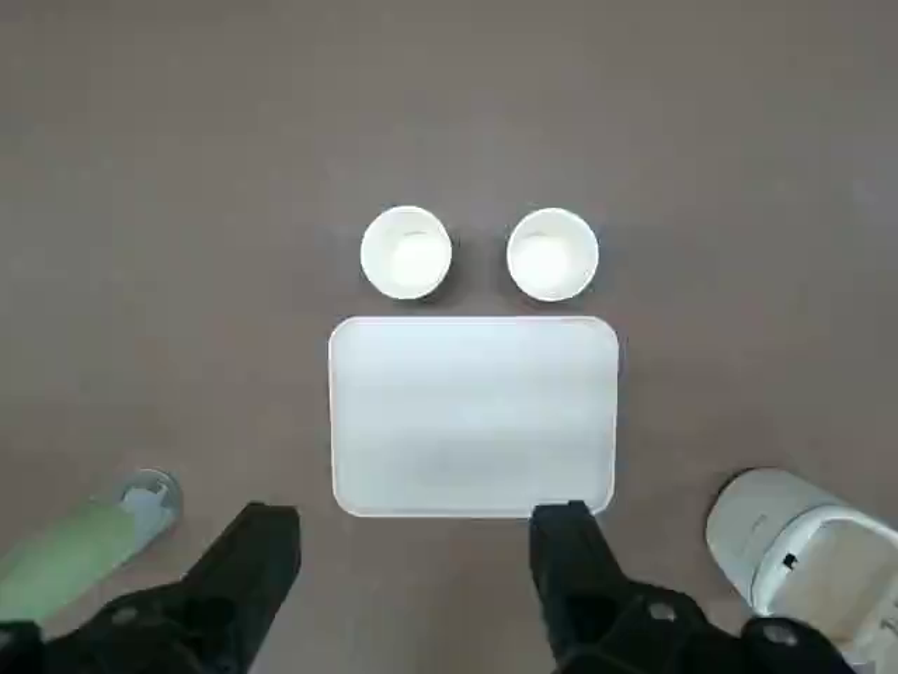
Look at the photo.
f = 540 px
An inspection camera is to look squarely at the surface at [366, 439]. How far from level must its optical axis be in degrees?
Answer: 89
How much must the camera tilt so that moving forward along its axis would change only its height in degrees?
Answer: 6
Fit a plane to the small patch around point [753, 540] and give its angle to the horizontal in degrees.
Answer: 89
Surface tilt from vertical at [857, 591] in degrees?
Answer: 34
